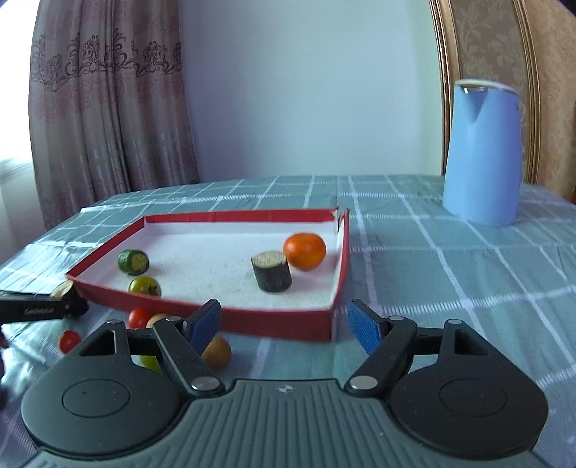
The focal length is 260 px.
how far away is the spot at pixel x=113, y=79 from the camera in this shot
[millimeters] 838 mm
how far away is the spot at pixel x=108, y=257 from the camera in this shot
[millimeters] 325 mm
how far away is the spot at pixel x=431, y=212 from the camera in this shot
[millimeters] 400 mm
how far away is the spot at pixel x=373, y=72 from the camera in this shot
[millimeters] 859 mm
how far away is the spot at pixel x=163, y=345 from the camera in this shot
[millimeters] 71 mm
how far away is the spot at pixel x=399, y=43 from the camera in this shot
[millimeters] 756 mm
